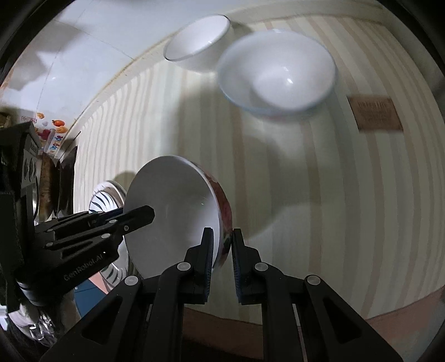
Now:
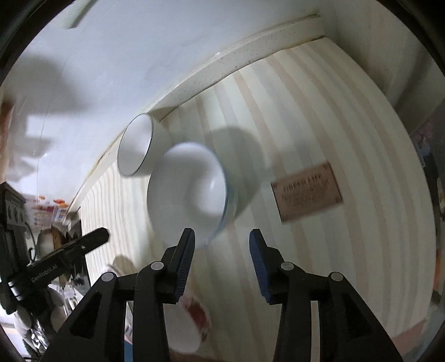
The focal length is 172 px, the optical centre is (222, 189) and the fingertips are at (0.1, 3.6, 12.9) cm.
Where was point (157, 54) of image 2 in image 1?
out of view
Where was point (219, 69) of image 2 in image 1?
[295, 8]
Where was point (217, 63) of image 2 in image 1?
[296, 3]
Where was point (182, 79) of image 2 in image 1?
[261, 3]
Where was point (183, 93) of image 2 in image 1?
[255, 16]
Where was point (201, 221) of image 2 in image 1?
[270, 109]
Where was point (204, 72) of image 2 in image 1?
[283, 5]
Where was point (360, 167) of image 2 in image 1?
[411, 112]
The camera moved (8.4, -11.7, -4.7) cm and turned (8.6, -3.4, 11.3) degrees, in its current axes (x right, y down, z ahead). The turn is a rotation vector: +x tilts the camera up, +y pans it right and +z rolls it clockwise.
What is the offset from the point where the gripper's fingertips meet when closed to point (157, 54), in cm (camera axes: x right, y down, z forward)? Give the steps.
In image 1: out of view, so can't triangulate
Depth by eye ≈ 18.7 cm
Right of the camera ≈ -9.9 cm
Down from the camera ≈ -20.5 cm
From the fingertips = (right, down, depth) - fingertips = (-9.9, -20.5, 18.7) - (0.1, 3.6, 12.9) = (-10.0, -24.1, 5.8) cm
Is that point where the fingertips would close? no
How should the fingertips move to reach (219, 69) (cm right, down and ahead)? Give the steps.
In image 1: (295, 8)
Lens distortion: too large to triangulate
Depth by eye ≈ 24.2 cm
Right of the camera ≈ -0.6 cm
Down from the camera ≈ -20.4 cm
From the fingertips = (right, down, depth) - fingertips = (-0.6, -20.4, 24.2) - (0.1, 3.6, 12.9) = (-0.7, -24.0, 11.3) cm
Is that point where the fingertips would close? no
